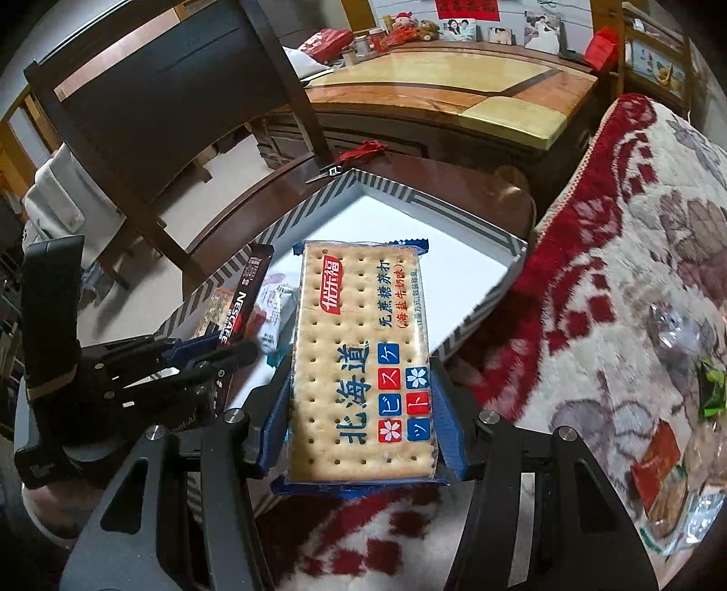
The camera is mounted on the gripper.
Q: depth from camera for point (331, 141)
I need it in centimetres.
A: 79.9 centimetres or so.
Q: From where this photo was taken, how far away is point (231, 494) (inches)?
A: Maybe 1.9 inches.
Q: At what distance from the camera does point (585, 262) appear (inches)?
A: 8.2 inches.
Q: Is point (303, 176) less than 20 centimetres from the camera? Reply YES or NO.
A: NO
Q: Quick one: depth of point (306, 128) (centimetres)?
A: I'd say 40.8 centimetres.
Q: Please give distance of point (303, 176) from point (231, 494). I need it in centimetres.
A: approx 44.4 centimetres
